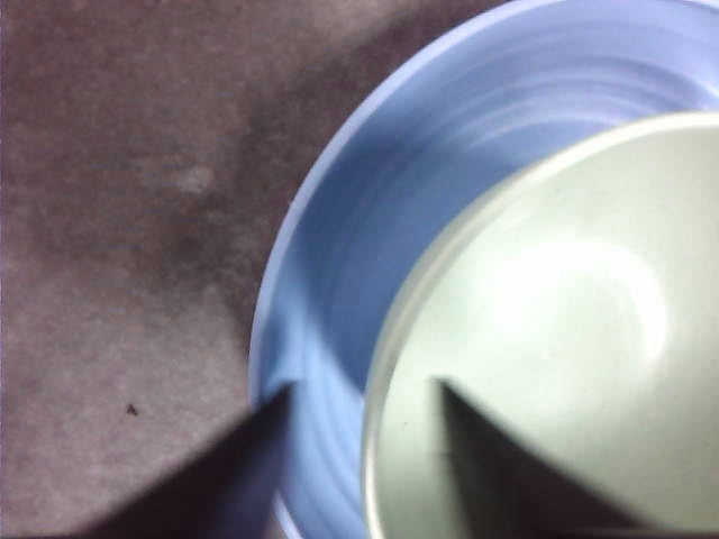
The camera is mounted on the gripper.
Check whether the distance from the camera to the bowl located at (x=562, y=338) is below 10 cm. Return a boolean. False
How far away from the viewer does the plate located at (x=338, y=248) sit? 14.3 cm from the camera.
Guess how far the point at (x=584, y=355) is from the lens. It's 15.8 cm away.
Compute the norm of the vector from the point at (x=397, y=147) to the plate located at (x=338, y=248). Approximately 3.3 cm.
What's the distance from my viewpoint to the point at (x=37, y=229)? Maybe 14.1 cm.
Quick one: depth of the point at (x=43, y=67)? Looks like 13.4 cm.
